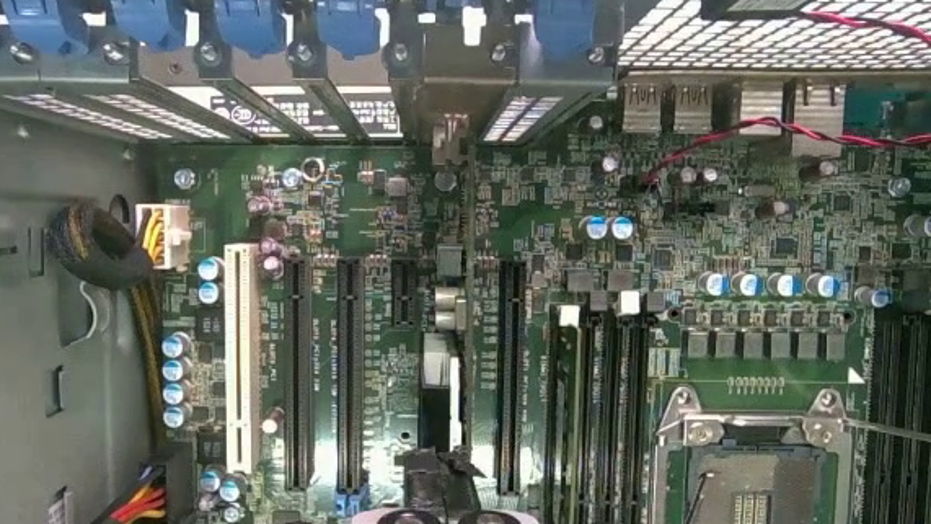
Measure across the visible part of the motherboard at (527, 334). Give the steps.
Real size ~ 27.6 cm
Edges: (163, 297), (873, 370)
Size in pixels = sqrt((873 - 163)**2 + (370 - 297)**2) = 714 px
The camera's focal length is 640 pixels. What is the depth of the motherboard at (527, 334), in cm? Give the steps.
Depth = focal length * real size / size in pixels = 640 * 27.6 / 714 = 24.7 cm
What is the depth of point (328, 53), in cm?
13.5
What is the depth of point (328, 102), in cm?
16.4
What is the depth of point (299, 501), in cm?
25.4
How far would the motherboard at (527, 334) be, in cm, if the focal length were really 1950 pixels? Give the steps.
Depth = focal length * real size / size in pixels = 1950 * 27.6 / 714 = 75.4 cm
